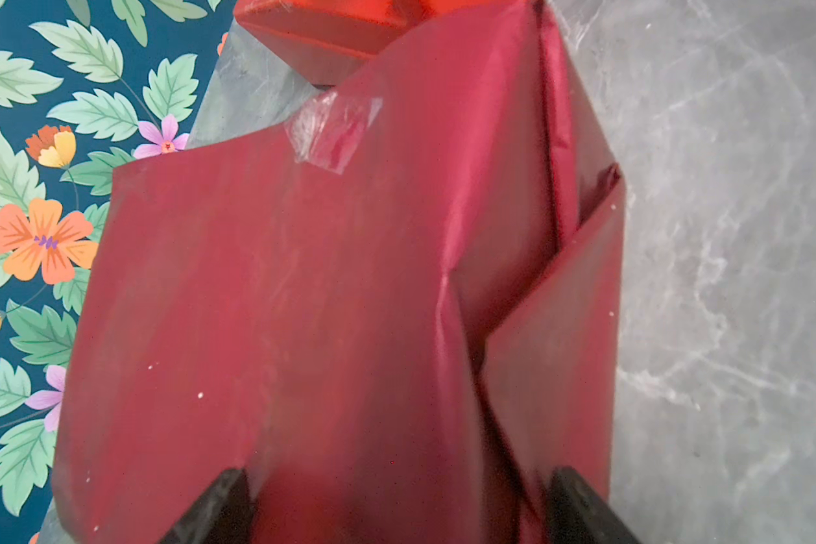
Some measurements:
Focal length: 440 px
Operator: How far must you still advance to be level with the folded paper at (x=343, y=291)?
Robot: About 1.5 centimeters.
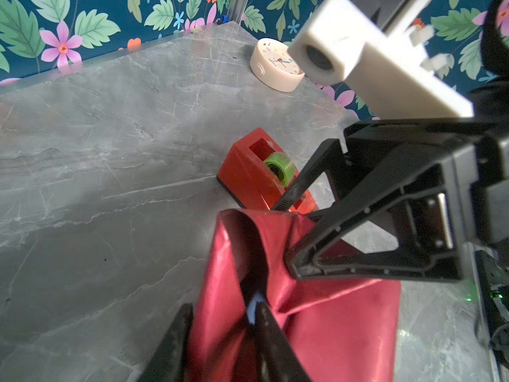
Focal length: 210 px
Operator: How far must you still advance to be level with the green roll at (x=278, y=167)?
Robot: About 16.9 centimeters.
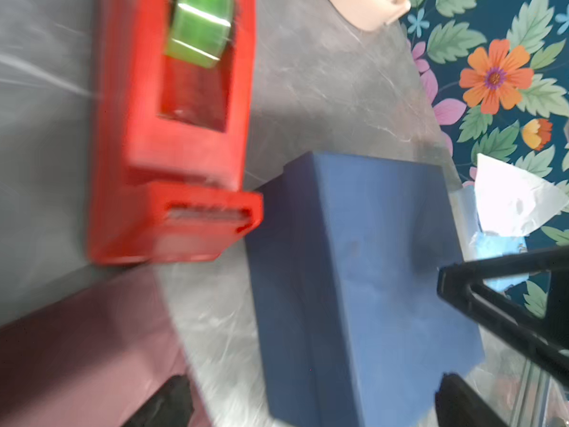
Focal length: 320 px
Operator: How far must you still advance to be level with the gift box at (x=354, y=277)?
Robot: About 5.9 centimeters.
